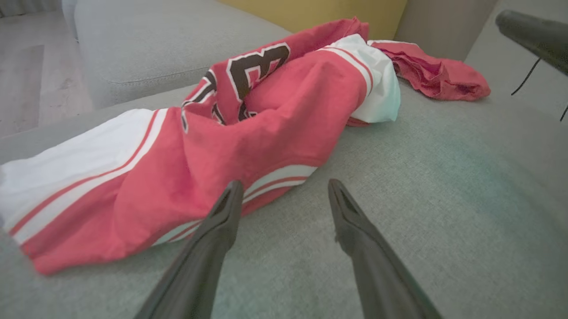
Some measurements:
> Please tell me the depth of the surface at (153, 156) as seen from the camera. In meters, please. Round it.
0.16 m, roughly.
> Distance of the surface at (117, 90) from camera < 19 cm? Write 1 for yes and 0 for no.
0
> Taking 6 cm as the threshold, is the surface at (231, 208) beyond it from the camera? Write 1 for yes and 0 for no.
1
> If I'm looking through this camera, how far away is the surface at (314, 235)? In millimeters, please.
Approximately 154 mm.
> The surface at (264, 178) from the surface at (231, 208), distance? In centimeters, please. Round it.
5 cm
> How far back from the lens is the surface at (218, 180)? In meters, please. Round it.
Estimated at 0.12 m.
